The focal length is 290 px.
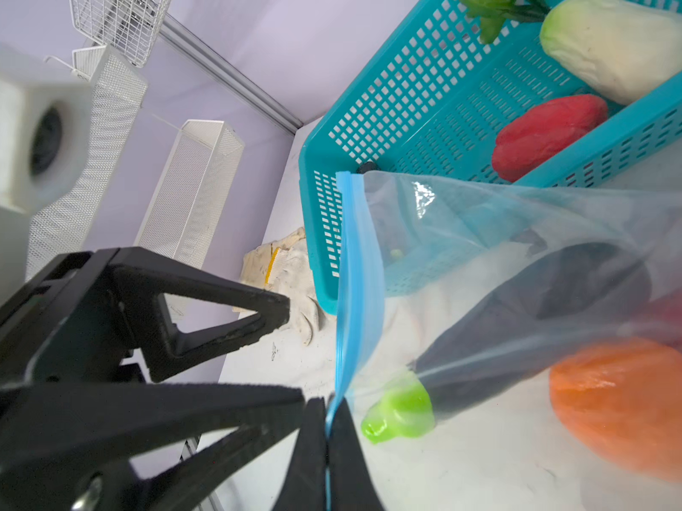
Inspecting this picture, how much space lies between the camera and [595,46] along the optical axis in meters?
0.227

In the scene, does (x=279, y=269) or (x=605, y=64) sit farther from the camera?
(x=279, y=269)

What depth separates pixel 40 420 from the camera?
65 millimetres

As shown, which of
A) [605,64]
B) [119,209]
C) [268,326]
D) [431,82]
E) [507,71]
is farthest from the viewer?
[119,209]

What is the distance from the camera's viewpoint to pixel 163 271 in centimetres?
12.4

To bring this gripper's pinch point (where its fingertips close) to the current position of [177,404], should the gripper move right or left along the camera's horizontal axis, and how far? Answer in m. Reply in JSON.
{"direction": "left", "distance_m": 0.039}

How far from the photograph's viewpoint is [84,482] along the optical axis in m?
0.069

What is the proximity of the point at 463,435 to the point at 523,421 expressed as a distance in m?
0.049

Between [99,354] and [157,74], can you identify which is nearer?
[99,354]

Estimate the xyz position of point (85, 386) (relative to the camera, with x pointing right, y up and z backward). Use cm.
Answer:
(-6.9, -3.3, -7.4)

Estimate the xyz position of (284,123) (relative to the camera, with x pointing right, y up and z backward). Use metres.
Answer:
(-0.146, 0.315, -0.715)

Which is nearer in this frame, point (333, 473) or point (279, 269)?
point (333, 473)

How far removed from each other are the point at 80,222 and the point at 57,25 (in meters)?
0.326

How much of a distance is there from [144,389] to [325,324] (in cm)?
34.7

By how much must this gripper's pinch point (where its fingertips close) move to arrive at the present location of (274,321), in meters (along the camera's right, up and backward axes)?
(-0.028, 0.016, -0.051)

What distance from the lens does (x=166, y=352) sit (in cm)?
14.1

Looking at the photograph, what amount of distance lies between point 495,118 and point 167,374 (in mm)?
374

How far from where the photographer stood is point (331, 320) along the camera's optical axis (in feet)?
1.354

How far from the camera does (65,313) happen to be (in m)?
0.091

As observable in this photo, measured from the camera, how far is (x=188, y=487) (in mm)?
93

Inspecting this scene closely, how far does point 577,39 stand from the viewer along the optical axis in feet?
0.778

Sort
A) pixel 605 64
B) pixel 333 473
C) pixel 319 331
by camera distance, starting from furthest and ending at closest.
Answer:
pixel 319 331
pixel 605 64
pixel 333 473

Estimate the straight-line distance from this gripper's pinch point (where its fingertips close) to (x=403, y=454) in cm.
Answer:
23.9

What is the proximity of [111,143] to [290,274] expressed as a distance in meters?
0.322

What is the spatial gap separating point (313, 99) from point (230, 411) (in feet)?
2.199

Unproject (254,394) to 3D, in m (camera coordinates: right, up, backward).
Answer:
(-0.028, -0.042, -0.092)

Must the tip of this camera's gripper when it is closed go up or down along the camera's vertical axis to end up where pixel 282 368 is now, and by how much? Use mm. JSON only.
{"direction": "down", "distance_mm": 121}
